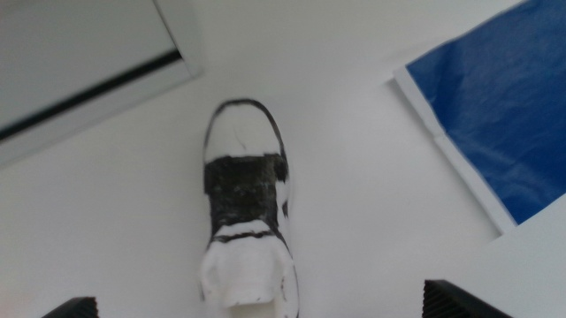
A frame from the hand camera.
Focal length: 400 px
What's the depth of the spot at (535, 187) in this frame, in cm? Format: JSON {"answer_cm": 23.6}
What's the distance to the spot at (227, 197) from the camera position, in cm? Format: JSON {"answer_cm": 21.2}
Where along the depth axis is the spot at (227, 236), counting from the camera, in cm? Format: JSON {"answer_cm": 20.0}
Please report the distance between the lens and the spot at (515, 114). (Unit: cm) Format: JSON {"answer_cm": 24.3}
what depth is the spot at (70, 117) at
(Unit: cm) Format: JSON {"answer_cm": 27.2}
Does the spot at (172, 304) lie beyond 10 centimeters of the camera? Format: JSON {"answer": true}
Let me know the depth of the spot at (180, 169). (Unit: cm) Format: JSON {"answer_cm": 26.0}
